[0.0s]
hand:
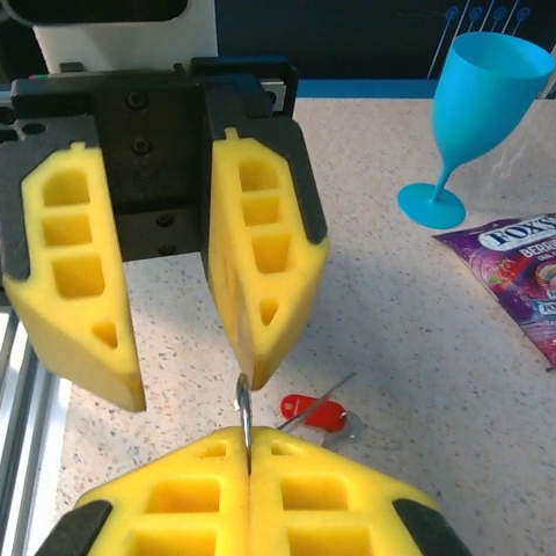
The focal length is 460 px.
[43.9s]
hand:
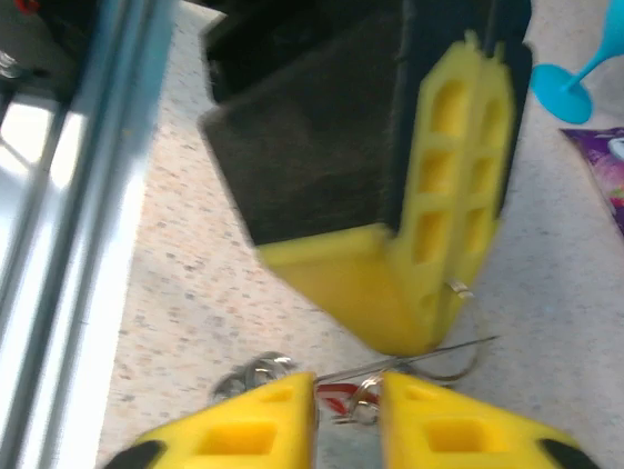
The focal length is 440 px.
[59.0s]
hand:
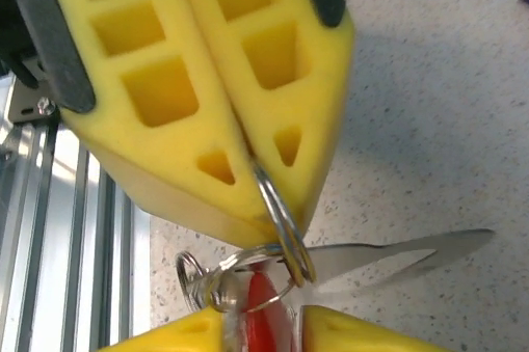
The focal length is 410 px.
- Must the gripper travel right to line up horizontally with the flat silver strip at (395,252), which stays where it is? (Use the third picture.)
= yes
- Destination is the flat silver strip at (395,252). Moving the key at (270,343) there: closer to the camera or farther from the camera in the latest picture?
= farther
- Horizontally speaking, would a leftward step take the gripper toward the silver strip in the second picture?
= yes
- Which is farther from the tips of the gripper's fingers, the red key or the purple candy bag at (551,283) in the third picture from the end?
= purple candy bag
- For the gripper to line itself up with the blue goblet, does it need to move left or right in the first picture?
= right
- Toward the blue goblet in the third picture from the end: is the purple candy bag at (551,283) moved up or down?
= up
